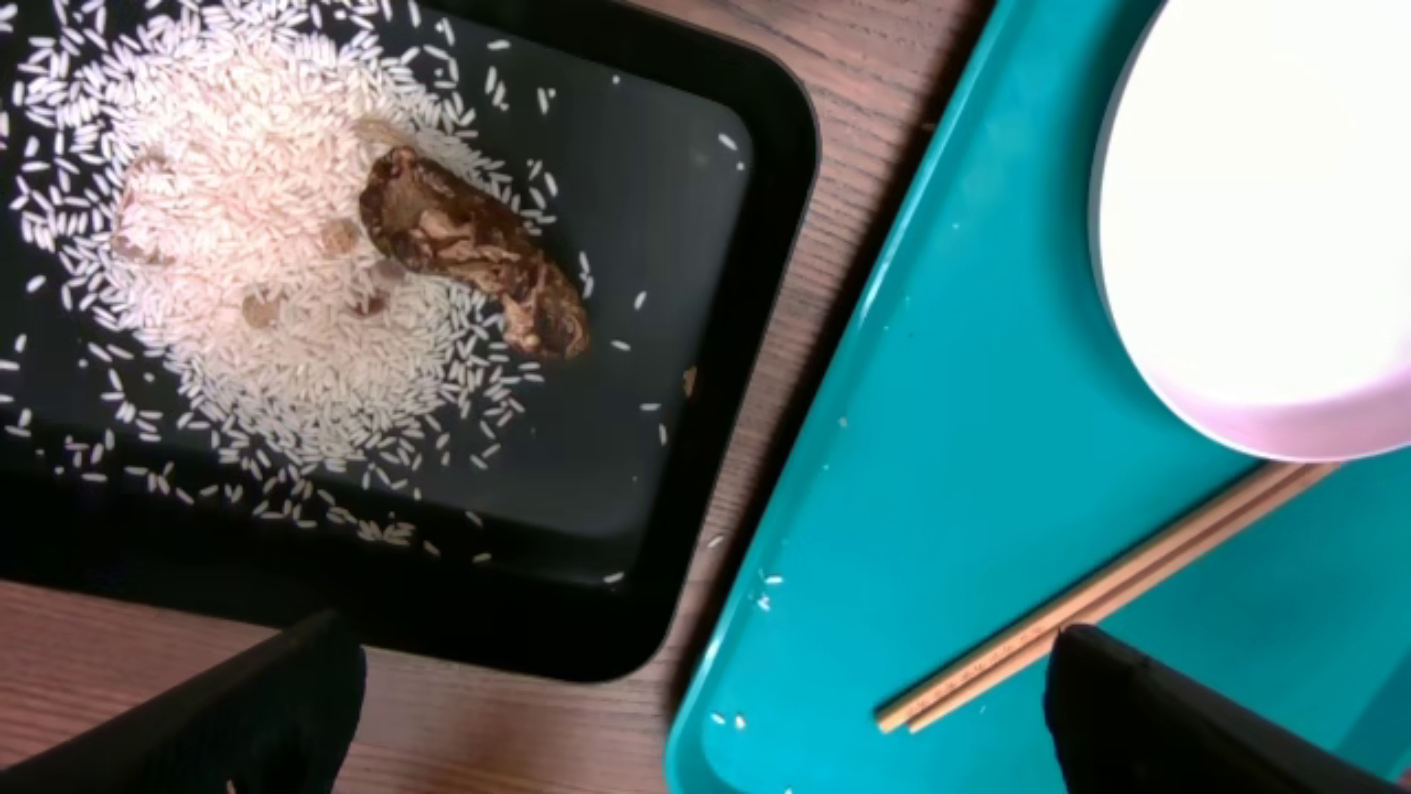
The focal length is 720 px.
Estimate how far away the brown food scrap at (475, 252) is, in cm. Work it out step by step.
Real span ≈ 6.9 cm
Edge pixels: (371, 177), (587, 333)
Span in pixels = √((587 − 371)² + (333 − 177)²) = 266 px
Depth = focal length × real span / span in pixels = 720 × 6.9 / 266 = 18.7 cm
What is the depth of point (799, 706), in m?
0.276
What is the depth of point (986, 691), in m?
0.282
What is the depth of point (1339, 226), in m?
0.235
